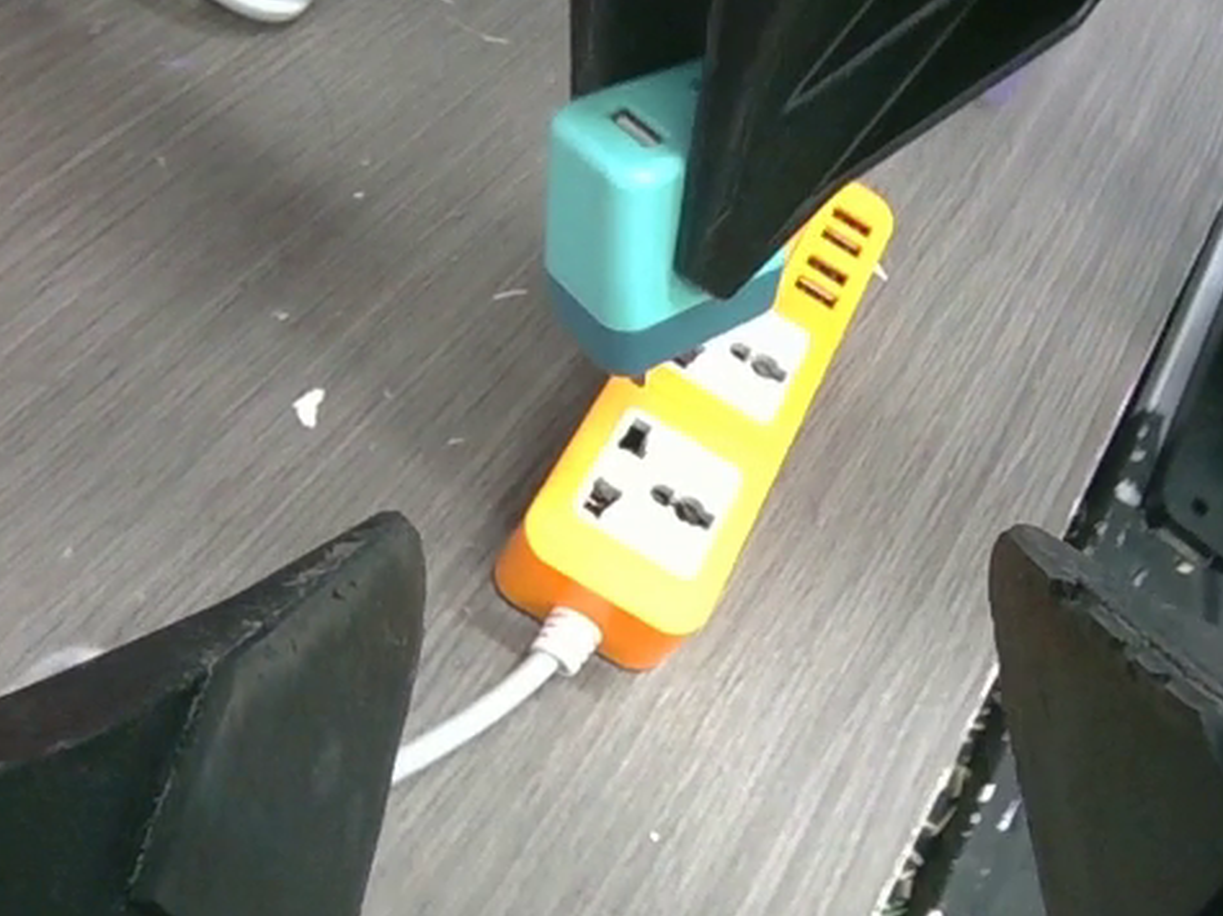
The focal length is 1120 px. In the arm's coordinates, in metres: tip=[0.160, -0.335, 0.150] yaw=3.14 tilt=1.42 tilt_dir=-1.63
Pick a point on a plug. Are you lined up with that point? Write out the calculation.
Plug: pixel (636, 313)
Going straight down, the gripper lands at: (519, 771)
Error right in the picture ≈ -0.005 m (measured parallel to the ground, though from here the point appears right of the landing spot)
Error up in the picture ≈ 0.051 m
Picture right, in the arm's axes = (cos(yaw), sin(yaw)) = (cos(3.14), sin(3.14)) = (-1.000, 0.002)
Picture up, in the arm's axes = (-sin(yaw), cos(yaw)) = (-0.002, -1.000)
Move = error right × picture right + error up × picture up = -0.005 × (-1.000, 0.002) + 0.051 × (-0.002, -1.000) = (0.005, -0.051) m
Target = tip + move = (0.160, -0.335) + (0.005, -0.051) = (0.165, -0.386) m
Distance to move = √(0.005² + (-0.051)²) = 0.051 m
Lined up (within 0.02 m)? 0.051 ≥ 0.02, so no
